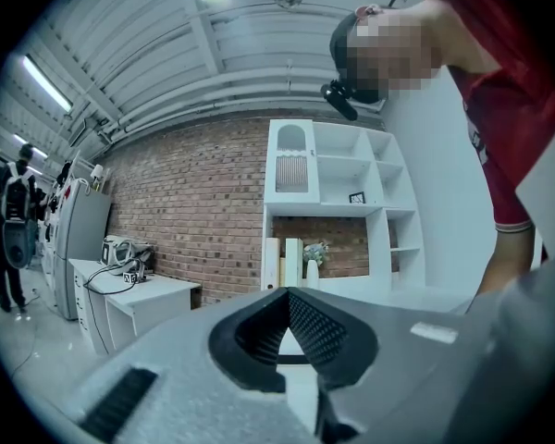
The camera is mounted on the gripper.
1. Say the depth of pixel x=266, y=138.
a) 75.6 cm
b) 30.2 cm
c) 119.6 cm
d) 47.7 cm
c) 119.6 cm
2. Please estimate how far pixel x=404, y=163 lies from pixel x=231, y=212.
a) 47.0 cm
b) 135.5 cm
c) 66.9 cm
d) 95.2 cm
b) 135.5 cm
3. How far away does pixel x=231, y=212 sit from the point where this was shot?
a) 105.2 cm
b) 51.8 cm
a) 105.2 cm
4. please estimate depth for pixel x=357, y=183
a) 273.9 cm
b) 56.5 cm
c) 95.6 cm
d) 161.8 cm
c) 95.6 cm
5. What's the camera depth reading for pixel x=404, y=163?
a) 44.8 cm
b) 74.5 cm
b) 74.5 cm
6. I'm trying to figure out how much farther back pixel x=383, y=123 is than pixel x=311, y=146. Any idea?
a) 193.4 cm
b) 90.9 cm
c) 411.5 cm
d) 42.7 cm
d) 42.7 cm
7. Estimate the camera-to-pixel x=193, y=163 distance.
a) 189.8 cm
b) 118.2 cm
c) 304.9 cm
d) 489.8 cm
b) 118.2 cm
